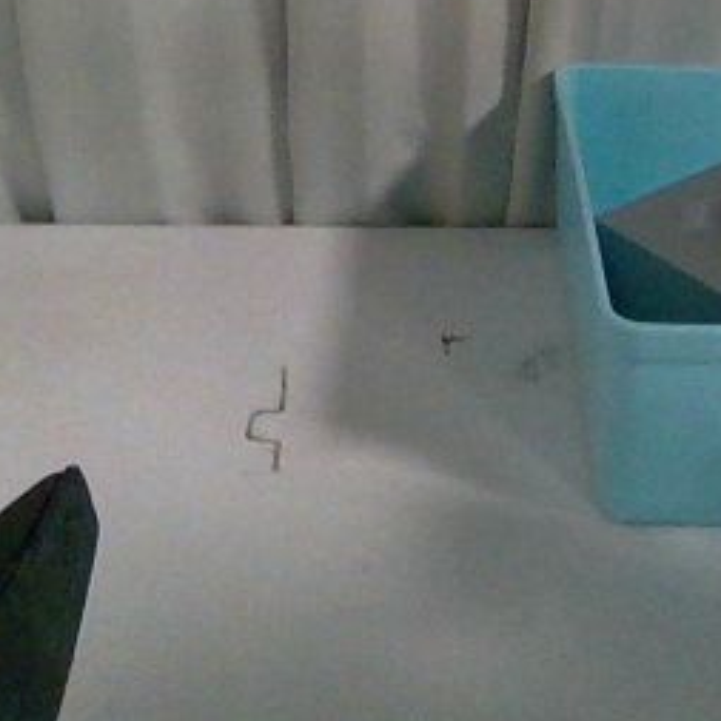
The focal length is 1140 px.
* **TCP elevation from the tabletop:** 264 mm
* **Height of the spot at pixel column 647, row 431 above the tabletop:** 54 mm
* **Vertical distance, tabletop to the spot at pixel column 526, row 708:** 0 mm
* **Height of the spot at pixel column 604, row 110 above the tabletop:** 79 mm
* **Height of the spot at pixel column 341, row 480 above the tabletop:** 0 mm
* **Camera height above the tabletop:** 336 mm
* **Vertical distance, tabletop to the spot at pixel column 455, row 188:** 24 mm
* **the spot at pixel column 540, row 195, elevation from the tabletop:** 22 mm
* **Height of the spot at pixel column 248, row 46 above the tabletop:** 111 mm
